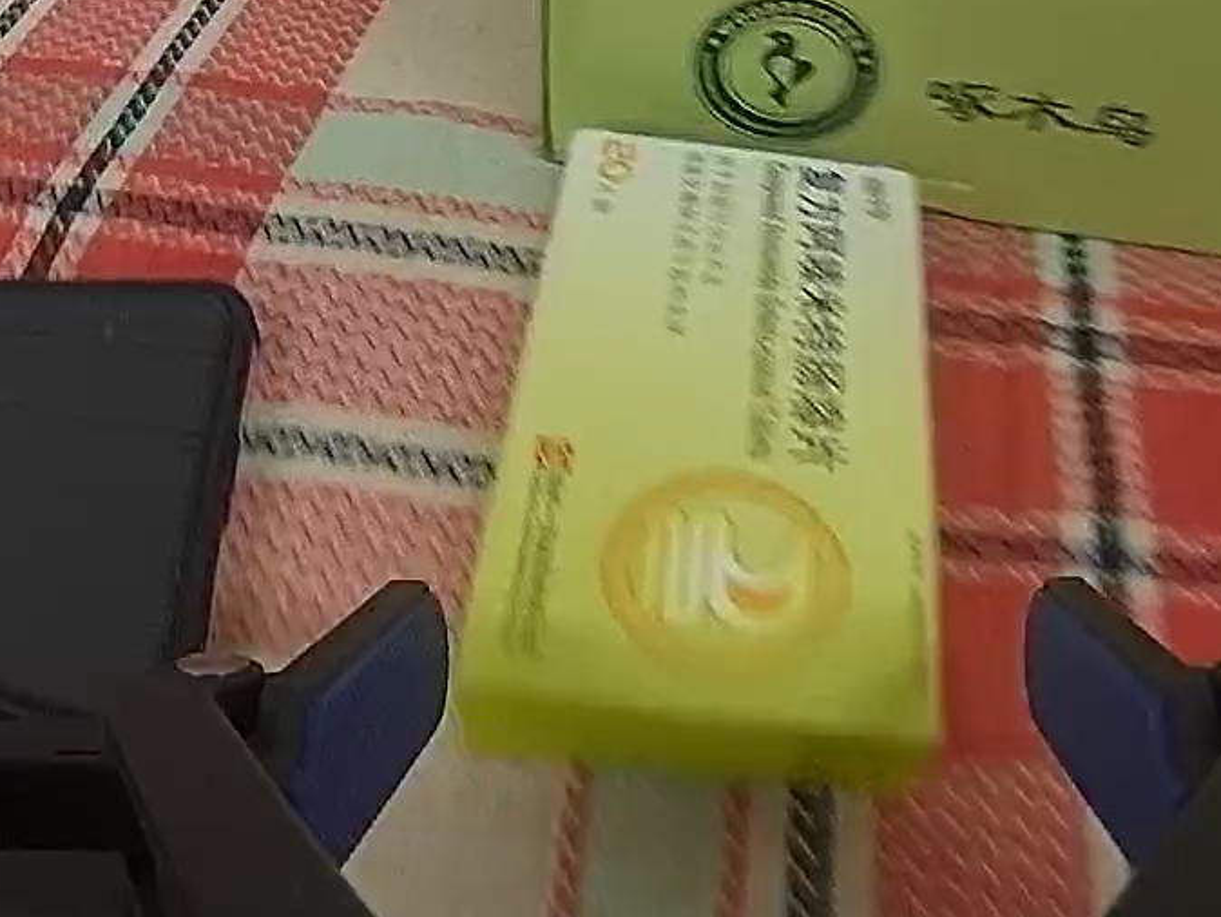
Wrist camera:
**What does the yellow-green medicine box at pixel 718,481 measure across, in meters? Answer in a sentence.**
The real width of the yellow-green medicine box at pixel 718,481 is roughly 0.067 meters.

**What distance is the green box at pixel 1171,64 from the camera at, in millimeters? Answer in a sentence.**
Measured from the camera, the green box at pixel 1171,64 is 248 millimeters away.

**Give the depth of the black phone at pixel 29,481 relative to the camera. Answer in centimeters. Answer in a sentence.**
Relative to the camera, the black phone at pixel 29,481 sits at a depth of 19.9 centimeters.

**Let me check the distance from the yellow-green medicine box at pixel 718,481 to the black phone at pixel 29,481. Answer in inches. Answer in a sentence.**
distance from the yellow-green medicine box at pixel 718,481 to the black phone at pixel 29,481 is roughly 4.5 inches

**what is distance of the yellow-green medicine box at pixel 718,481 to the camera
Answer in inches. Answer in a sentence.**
The range from the camera to the yellow-green medicine box at pixel 718,481 is 7.9 inches.

